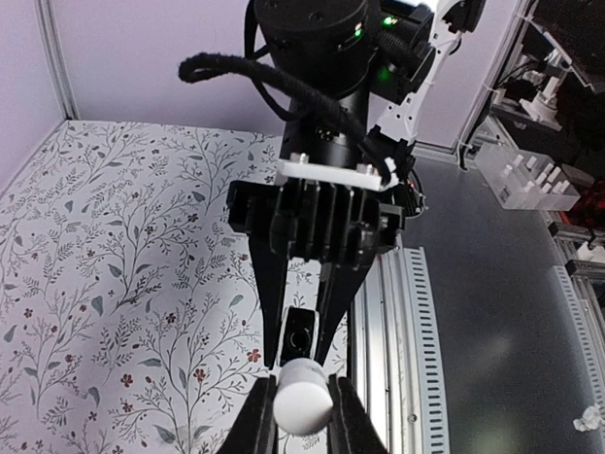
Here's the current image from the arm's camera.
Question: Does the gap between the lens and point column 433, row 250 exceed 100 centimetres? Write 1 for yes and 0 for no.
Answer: 0

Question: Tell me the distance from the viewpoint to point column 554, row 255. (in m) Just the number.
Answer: 0.588

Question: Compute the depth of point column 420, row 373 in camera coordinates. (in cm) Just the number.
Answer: 40.4

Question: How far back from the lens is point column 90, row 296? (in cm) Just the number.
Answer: 40.6

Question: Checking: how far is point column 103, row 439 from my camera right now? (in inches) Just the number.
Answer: 11.4

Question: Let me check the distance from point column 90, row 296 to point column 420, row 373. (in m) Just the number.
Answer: 0.477

